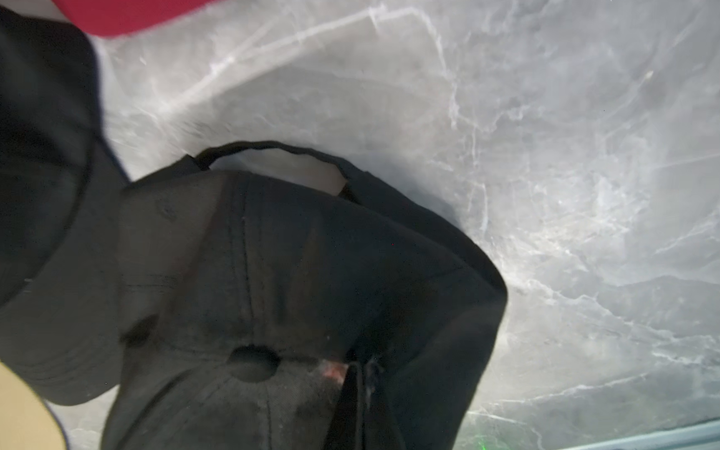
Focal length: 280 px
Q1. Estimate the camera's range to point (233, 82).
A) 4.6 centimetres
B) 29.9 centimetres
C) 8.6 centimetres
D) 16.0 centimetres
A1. D

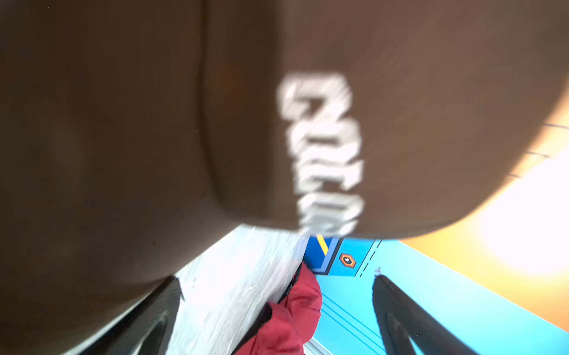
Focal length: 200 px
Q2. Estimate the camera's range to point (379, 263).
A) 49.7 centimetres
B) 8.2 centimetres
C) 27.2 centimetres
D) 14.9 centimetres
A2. A

